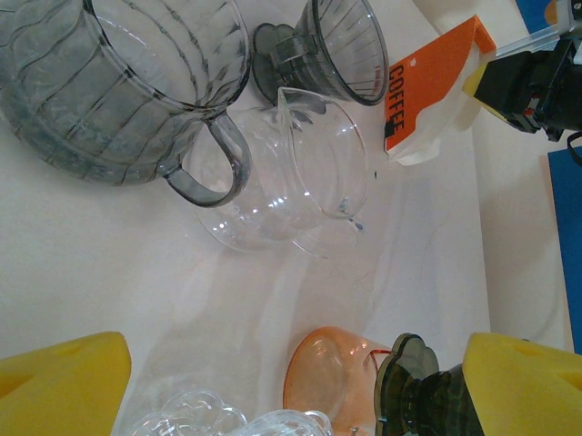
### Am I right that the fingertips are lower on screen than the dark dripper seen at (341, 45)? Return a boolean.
True.

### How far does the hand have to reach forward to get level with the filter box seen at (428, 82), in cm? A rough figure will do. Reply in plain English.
Estimated 39 centimetres.

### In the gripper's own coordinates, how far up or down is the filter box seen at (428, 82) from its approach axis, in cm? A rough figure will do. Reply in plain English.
The filter box seen at (428, 82) is 3 centimetres up.

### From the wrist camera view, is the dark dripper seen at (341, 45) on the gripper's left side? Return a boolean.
false

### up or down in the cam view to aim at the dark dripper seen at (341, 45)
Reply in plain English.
Direction: up.

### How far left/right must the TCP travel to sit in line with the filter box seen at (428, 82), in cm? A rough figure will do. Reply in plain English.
My estimate is 16 centimetres to the right.

